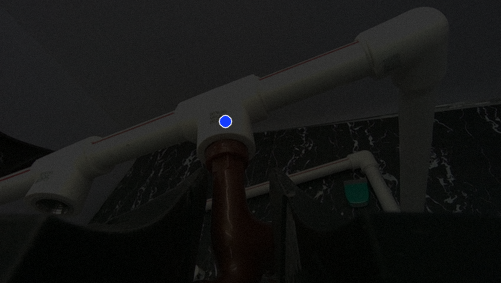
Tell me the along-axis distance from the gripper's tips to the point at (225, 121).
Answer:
About 31 millimeters, forward only.
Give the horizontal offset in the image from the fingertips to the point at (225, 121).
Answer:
It's 8 millimeters to the left.
